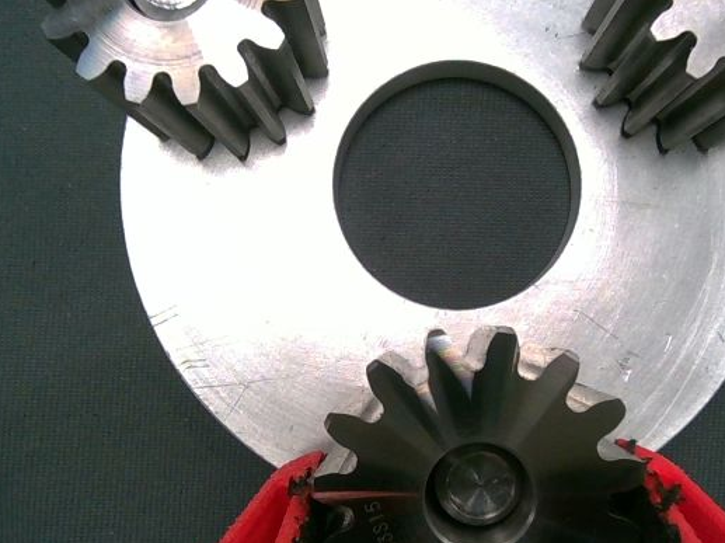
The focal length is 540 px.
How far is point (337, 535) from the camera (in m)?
0.080
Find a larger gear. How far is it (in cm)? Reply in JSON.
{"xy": [477, 490], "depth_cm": 8.1}
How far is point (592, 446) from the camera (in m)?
0.078
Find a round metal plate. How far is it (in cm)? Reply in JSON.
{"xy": [271, 320], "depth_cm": 11.0}
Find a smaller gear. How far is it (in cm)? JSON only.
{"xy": [202, 69], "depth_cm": 8.3}
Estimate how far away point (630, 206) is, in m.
0.112
